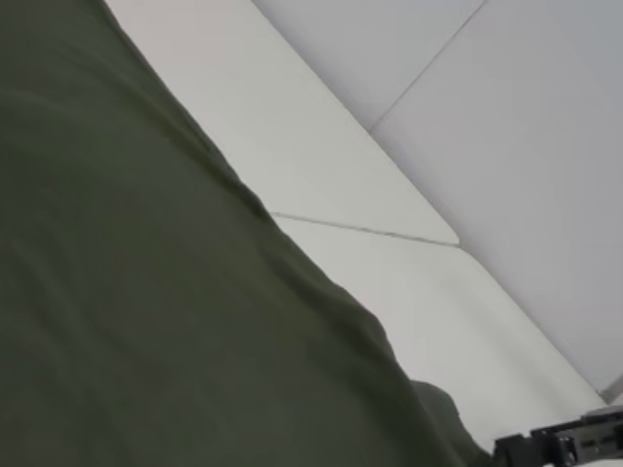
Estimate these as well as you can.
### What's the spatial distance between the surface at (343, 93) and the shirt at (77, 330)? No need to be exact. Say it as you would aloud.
Seventy-three centimetres

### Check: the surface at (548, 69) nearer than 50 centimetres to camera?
No

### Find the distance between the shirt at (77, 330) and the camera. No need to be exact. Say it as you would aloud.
Forty-three centimetres

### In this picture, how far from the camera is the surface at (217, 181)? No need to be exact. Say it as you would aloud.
Sixty-six centimetres

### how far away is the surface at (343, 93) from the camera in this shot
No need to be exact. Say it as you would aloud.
One hundred twelve centimetres

